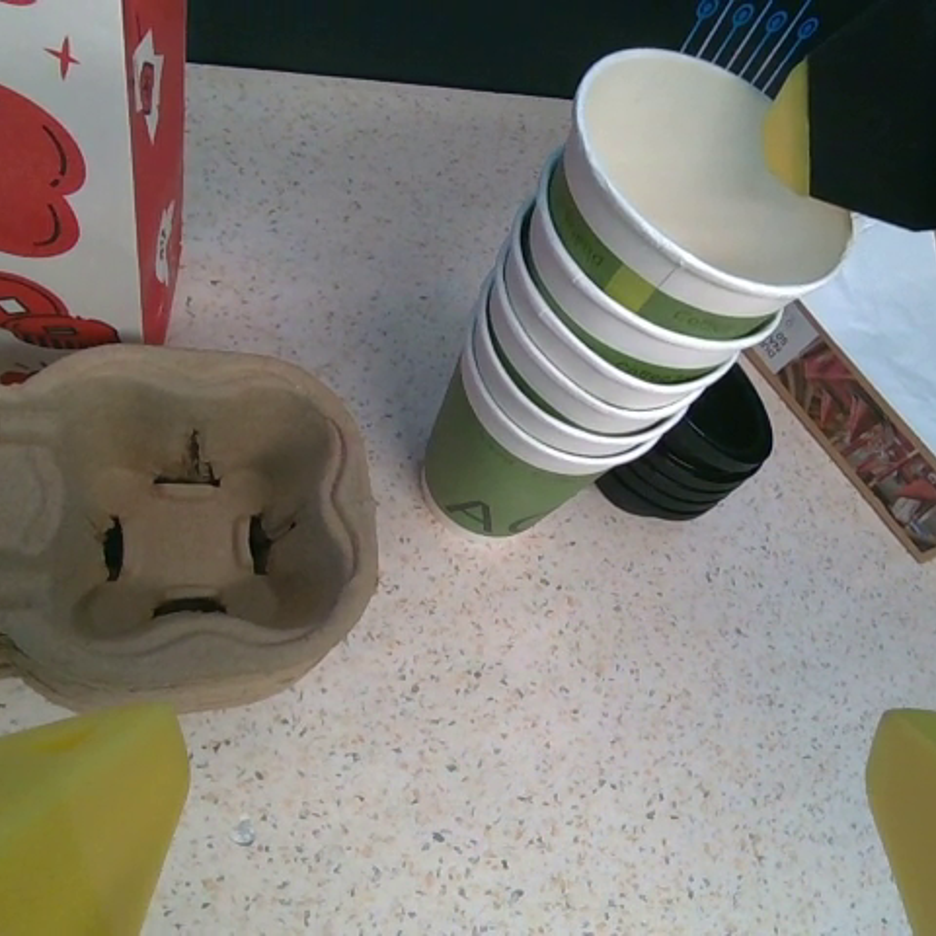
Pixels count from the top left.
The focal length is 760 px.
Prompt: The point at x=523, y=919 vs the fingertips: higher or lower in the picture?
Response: Lower.

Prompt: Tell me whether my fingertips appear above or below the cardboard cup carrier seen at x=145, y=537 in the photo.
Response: Below.

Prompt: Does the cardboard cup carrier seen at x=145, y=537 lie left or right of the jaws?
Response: Left.

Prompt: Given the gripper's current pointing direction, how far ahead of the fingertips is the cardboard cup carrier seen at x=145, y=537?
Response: 0.141 meters.

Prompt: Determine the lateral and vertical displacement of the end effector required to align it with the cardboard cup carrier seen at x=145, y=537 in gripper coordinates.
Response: Left: 0.126 meters, down: 0.061 meters.

